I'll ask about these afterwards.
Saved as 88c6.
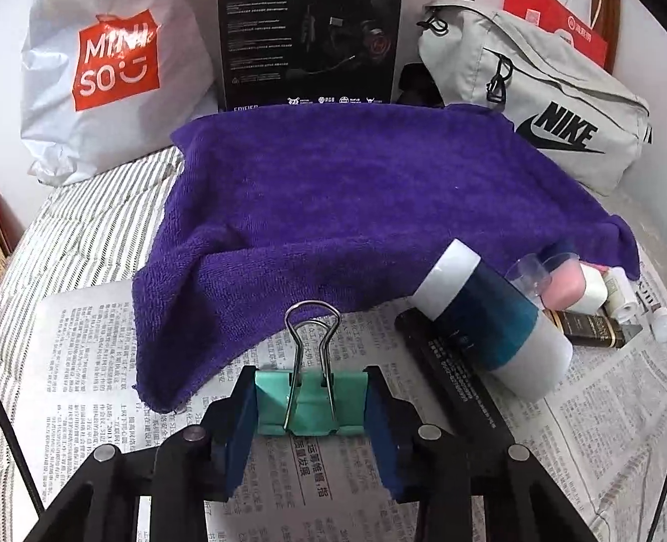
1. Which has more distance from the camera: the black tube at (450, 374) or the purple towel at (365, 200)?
The purple towel
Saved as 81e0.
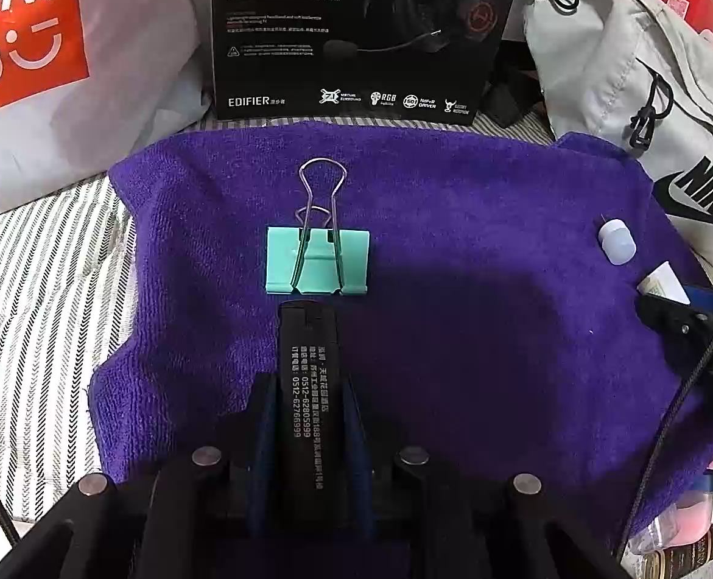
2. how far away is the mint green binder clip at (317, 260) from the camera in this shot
Around 14.8 centimetres
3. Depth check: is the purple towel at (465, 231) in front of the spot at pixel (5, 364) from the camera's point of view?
No
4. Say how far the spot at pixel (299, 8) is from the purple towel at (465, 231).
Around 16.8 centimetres
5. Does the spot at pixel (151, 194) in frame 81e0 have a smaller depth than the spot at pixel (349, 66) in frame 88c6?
Yes
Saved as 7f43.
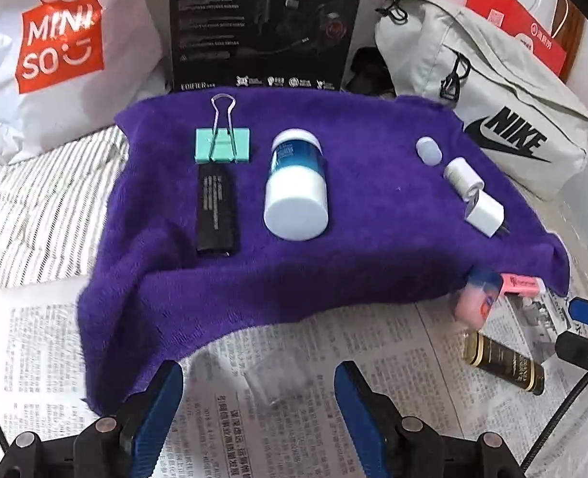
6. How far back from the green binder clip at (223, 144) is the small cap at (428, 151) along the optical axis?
Around 4.9 centimetres
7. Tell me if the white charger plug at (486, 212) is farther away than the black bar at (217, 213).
Yes
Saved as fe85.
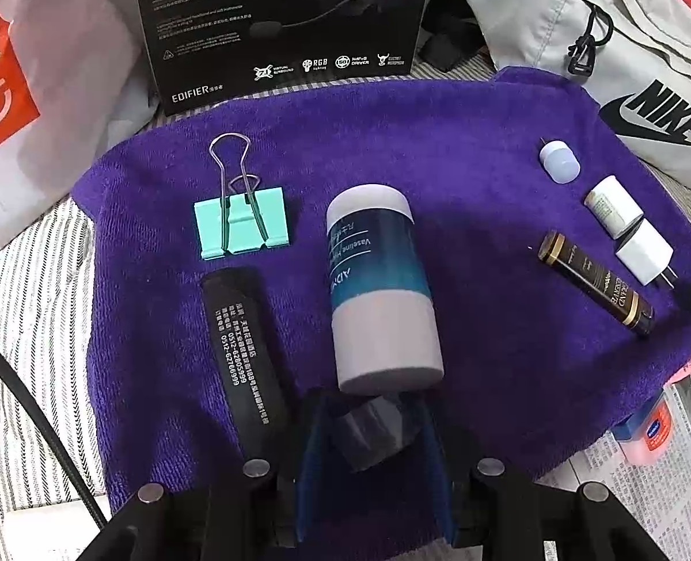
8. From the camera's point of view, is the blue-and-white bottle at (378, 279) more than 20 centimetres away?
No
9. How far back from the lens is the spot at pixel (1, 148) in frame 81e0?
Around 11.7 centimetres
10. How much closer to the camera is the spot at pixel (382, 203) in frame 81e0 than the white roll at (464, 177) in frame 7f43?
4.4 centimetres
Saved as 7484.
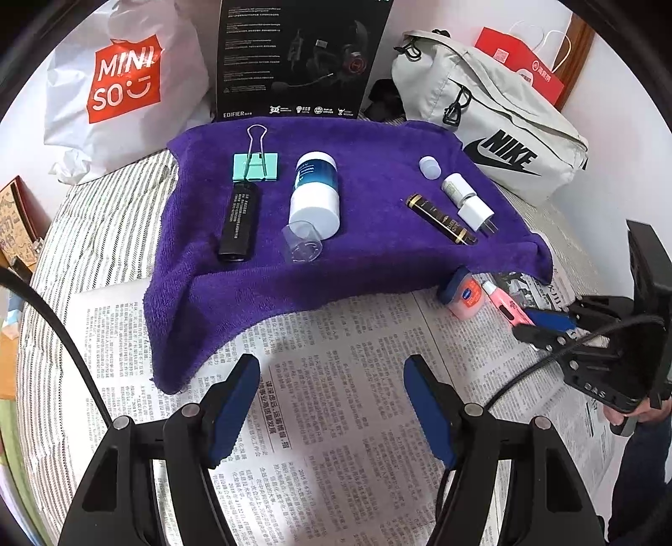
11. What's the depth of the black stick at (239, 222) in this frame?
Around 17.5 centimetres
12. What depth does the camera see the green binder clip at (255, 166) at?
Around 21.0 centimetres
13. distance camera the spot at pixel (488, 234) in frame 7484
Around 23.4 centimetres
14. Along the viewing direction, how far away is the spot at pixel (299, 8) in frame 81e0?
Around 18.2 centimetres
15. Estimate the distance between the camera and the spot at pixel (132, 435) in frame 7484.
Around 5.5 centimetres
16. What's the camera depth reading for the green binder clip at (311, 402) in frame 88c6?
Around 10.5 centimetres
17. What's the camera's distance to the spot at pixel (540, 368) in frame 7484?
Around 17.3 centimetres
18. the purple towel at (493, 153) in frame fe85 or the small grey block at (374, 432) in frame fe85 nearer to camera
The small grey block
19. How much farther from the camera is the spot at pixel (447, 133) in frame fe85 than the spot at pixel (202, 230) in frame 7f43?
5.0 centimetres
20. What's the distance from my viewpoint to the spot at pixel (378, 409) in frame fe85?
Around 10.1 centimetres
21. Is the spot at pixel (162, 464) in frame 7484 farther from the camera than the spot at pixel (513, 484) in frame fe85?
Yes
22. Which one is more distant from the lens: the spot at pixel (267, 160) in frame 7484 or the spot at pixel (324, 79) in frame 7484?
The spot at pixel (324, 79) in frame 7484
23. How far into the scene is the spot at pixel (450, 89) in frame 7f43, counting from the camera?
Around 28.3 centimetres
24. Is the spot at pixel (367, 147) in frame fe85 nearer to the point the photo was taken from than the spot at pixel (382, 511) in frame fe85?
No
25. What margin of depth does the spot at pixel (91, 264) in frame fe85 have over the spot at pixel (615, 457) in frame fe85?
Around 4.8 centimetres
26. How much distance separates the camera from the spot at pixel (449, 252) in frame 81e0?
Around 18.2 centimetres
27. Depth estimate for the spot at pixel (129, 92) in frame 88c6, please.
Around 19.8 centimetres
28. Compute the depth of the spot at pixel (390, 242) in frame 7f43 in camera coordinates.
Around 19.1 centimetres
